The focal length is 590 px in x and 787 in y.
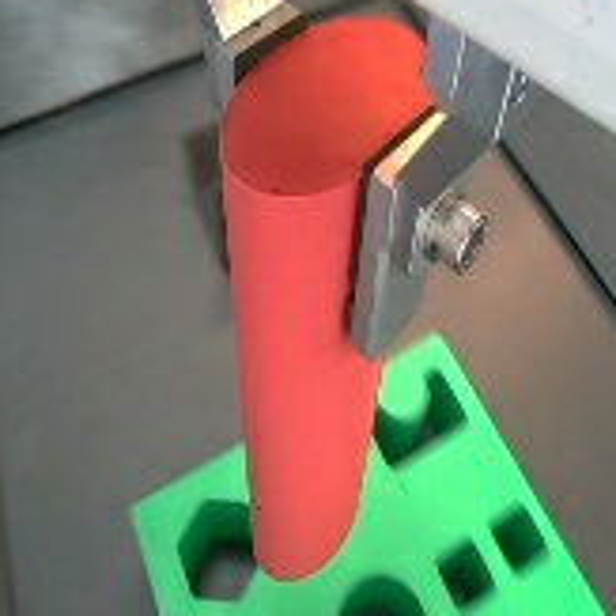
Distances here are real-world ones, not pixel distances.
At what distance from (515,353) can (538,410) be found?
41mm

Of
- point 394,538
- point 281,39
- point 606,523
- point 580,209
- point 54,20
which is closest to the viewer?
point 281,39

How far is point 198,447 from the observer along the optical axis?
0.434m

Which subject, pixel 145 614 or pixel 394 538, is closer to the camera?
pixel 394 538

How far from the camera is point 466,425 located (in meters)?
0.392

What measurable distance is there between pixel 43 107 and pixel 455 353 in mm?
443

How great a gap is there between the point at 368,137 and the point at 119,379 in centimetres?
37.9

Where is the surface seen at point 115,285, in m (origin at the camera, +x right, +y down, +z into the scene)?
(-0.166, -0.014, 0.506)

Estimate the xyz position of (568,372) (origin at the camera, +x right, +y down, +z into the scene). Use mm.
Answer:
(204, 38, 471)

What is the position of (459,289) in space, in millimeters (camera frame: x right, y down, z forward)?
(127, -11, 509)

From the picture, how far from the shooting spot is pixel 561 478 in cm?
42.8

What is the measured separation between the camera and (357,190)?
12.3 cm

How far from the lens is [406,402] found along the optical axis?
398 mm

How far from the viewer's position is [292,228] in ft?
0.407

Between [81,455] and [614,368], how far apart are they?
1.363 ft

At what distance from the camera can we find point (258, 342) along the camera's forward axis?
5.81 inches

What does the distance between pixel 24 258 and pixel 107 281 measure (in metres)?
0.081

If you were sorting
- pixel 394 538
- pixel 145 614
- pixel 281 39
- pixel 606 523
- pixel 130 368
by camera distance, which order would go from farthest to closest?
pixel 130 368, pixel 606 523, pixel 145 614, pixel 394 538, pixel 281 39

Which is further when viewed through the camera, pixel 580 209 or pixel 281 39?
pixel 580 209

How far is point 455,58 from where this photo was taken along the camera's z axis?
110 mm

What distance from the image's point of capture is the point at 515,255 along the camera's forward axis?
1.734ft

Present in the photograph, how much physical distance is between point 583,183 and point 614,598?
270 millimetres
